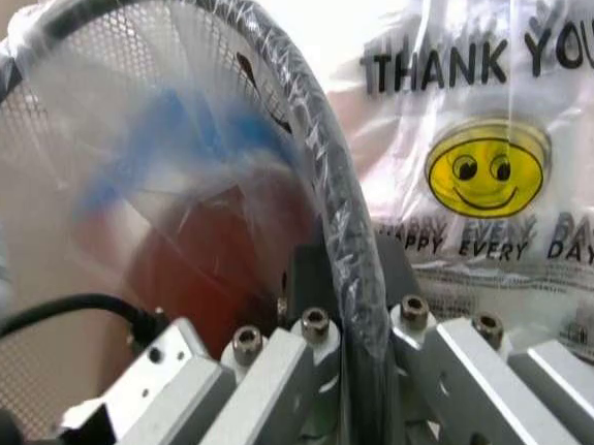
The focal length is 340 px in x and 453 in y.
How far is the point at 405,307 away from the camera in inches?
3.57

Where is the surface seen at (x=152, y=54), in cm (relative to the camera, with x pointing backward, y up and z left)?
(-16.0, 6.0, 6.8)

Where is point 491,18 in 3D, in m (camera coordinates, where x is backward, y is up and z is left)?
(-0.317, 0.146, -0.186)

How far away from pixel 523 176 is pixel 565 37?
9.3 cm

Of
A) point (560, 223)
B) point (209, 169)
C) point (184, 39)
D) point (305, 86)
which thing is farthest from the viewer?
point (560, 223)

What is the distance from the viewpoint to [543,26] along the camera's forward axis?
0.29 m

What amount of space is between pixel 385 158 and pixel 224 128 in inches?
9.77

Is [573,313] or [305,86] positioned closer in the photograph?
[305,86]

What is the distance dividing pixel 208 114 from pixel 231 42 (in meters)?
0.04

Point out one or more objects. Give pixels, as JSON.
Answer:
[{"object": "trash bin", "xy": [330, 222]}]

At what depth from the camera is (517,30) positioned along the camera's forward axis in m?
0.31

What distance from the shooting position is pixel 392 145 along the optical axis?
14.70 inches

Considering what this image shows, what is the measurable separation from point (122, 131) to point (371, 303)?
6.17 inches

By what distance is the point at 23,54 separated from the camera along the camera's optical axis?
154 millimetres

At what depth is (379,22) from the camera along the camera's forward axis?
35.3 centimetres

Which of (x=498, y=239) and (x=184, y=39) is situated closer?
(x=184, y=39)

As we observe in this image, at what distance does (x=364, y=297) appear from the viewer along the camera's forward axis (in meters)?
0.09

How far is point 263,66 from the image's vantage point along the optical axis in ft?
0.40
